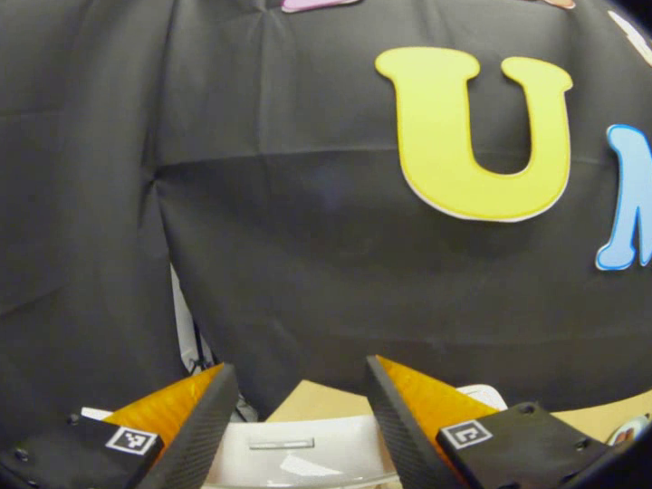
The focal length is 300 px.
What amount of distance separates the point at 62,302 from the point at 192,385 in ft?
1.836

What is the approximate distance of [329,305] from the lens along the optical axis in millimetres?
582

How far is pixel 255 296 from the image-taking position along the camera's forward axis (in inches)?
24.80

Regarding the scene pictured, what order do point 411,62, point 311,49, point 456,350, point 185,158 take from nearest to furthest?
point 411,62 → point 311,49 → point 456,350 → point 185,158

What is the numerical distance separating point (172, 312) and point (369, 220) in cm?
54.2

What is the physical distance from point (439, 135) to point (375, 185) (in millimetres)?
154

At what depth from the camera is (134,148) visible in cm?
51.8

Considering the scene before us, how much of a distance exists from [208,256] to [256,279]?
135 mm

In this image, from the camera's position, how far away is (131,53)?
0.436 metres

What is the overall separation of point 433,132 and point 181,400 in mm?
509

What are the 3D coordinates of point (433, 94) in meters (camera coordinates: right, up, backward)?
(0.193, 0.289, -0.413)

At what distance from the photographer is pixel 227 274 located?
2.089ft

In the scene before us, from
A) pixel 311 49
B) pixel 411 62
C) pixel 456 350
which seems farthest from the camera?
pixel 456 350

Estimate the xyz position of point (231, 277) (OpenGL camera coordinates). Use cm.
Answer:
(-21.7, -8.8, -63.6)

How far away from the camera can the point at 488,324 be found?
496mm

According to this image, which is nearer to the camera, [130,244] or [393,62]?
[393,62]

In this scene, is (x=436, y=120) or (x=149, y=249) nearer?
(x=436, y=120)

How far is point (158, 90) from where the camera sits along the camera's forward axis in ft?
1.755

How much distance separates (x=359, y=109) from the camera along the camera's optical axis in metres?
0.465

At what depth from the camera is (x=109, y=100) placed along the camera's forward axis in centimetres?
43.1

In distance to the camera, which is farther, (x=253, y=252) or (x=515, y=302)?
(x=253, y=252)

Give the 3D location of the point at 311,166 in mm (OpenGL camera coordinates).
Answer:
(-24, 165, -518)

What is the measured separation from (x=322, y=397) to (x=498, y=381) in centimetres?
42.0
